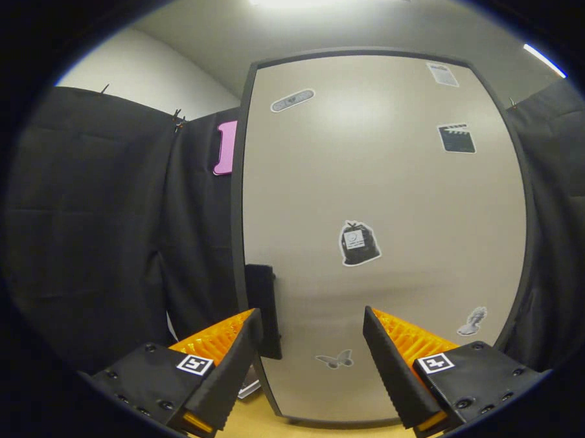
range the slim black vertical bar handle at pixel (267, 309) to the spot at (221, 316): 83.2 cm
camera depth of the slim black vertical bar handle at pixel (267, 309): 20.1 cm
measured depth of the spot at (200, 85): 201.3 cm
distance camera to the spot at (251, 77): 26.0 cm
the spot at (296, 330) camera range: 22.6 cm
